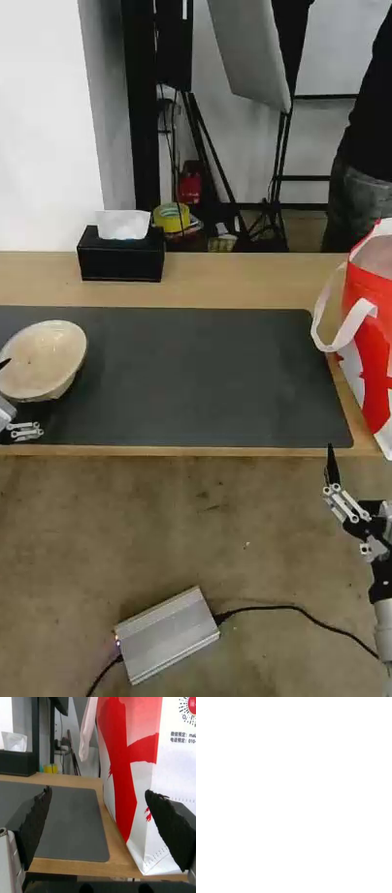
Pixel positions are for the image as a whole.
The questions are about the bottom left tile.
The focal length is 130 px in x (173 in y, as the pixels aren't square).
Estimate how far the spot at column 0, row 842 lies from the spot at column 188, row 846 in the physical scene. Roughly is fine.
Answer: around 11 cm
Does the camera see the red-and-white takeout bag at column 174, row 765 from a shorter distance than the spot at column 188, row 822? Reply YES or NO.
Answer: NO
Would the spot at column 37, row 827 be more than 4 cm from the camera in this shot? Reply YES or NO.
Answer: YES
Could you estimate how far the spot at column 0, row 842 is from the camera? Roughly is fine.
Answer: around 7 cm
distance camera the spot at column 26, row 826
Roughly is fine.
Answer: around 8 cm
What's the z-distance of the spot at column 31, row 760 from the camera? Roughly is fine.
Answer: around 69 cm
